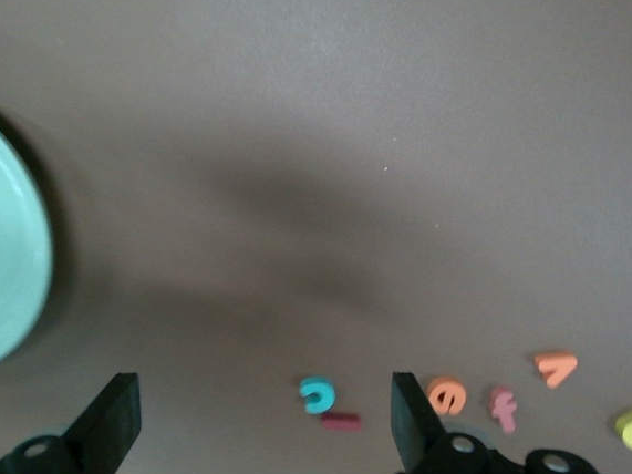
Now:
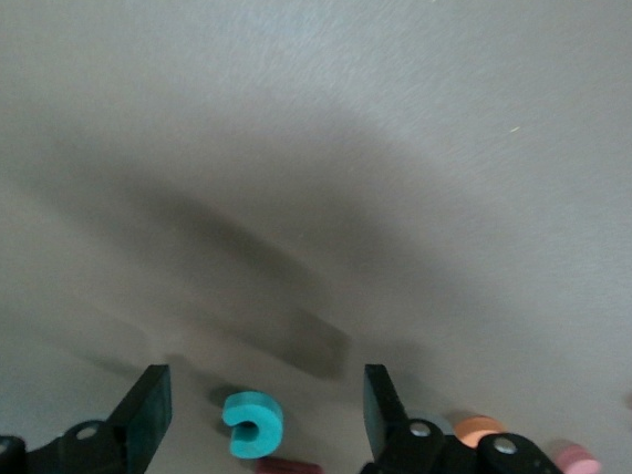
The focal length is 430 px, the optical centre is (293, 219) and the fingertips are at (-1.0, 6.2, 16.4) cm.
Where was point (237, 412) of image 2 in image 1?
[307, 388]
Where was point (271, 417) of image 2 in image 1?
[328, 388]
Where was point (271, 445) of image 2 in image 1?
[329, 404]
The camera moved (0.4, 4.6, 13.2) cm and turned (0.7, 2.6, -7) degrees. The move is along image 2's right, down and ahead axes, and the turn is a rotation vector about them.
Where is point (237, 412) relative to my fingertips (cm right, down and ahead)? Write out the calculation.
Match in image 1: (307, 388)
Lens distortion: small, but there's too little parallax to triangulate reliably
Estimated depth: about 15.8 cm
Right of the camera = (x - centre x) * depth / focal length = (237 - 293) * 15.8 / 430 = -2.1 cm
Down from the camera = (y - centre y) * depth / focal length = (412 - 219) * 15.8 / 430 = 7.1 cm
Offset = (right, down, depth) - fingertips = (-2.1, 7.1, 15.8) - (-1.0, 6.2, 16.4) = (-1.1, 0.9, -0.6) cm
If I closed now, would that point be between the fingertips? yes
